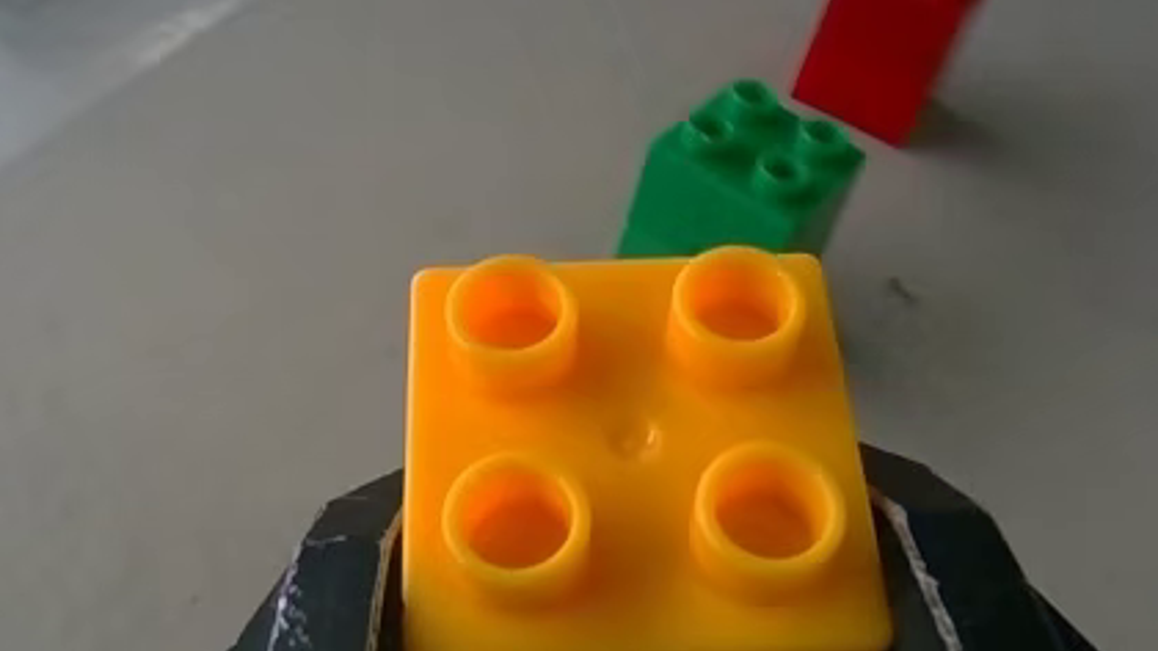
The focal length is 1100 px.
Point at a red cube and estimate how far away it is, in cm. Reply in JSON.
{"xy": [889, 26], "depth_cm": 23.7}
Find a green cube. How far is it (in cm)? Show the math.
Pixel: (743, 172)
Endpoints: (639, 170), (860, 167)
Size in pixels = √((860 − 639)² + (170 − 167)²) = 221 px
True size ≈ 3.8 cm
Depth = focal length × true size / size in pixels = 1100 × 3.8 / 221 = 18.9 cm
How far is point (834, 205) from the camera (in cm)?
19.2
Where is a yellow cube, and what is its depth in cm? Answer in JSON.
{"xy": [635, 508], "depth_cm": 7.7}
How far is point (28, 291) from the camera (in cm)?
18.5
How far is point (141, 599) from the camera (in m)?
0.152
